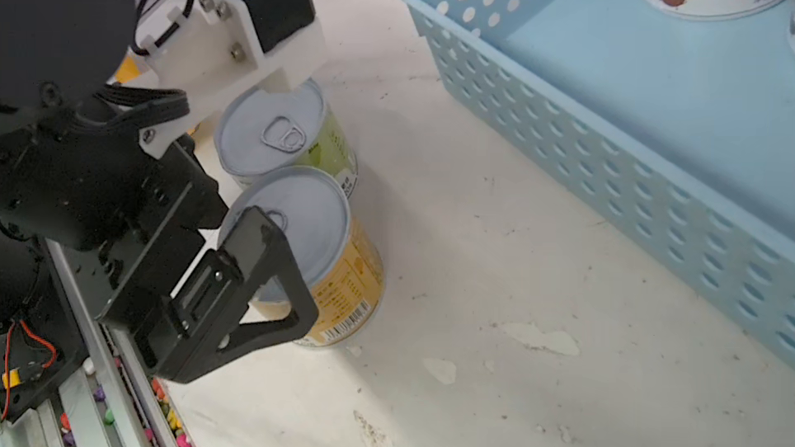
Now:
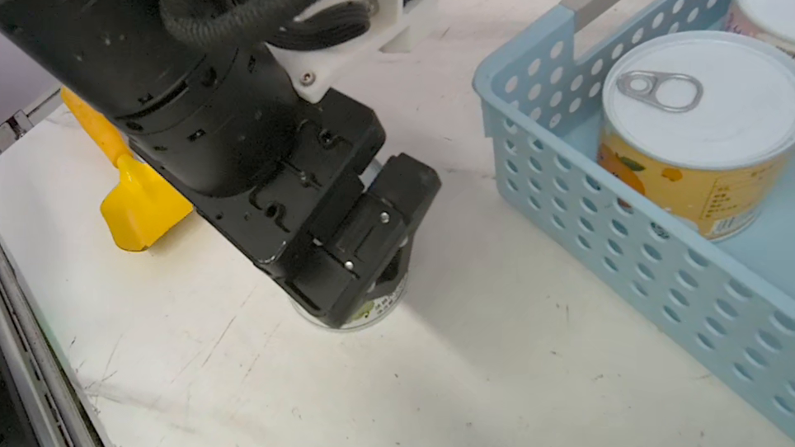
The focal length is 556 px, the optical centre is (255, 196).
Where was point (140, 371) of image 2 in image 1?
hidden
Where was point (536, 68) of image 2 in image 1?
out of view
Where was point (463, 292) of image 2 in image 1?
[409, 176]
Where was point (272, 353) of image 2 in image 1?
hidden
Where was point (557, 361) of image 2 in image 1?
[478, 223]
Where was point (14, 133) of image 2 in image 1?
hidden
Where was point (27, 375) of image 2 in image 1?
[69, 272]
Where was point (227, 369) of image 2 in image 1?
hidden
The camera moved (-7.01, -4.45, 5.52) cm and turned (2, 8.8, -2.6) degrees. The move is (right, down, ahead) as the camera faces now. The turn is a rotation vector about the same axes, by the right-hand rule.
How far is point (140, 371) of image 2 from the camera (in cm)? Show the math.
Same point in image 1: hidden, so can't triangulate
Depth ≈ 33.8 cm
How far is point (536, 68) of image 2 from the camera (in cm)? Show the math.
Same point in image 1: out of view, so can't triangulate
Depth ≈ 27.8 cm
